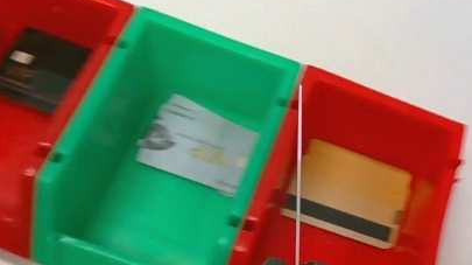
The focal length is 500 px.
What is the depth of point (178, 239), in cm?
36.6
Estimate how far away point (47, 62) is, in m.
0.377
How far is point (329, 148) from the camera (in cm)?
40.2
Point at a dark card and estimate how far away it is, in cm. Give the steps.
Pixel: (41, 63)
Opposite edges: (26, 105), (52, 35)
Apparent size = sqrt((52 - 26)**2 + (105 - 35)**2) = 75 px
True size ~ 5.9 cm
Depth = focal length * true size / apparent size = 500 * 5.9 / 75 = 39.3 cm
